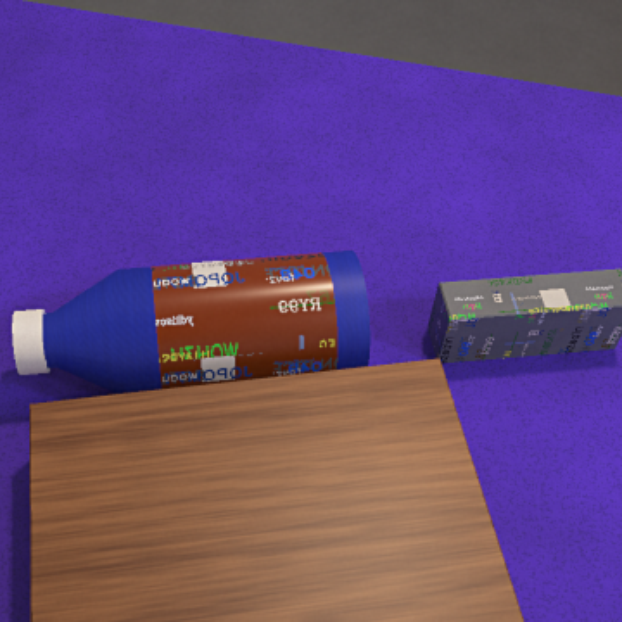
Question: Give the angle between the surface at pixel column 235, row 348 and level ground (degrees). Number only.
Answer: 58

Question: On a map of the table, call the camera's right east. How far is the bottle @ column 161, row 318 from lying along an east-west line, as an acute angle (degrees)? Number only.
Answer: 9

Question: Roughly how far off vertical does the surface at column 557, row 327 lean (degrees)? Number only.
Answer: 0

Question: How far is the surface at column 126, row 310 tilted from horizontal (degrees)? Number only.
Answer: 17

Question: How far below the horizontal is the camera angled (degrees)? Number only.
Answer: 51

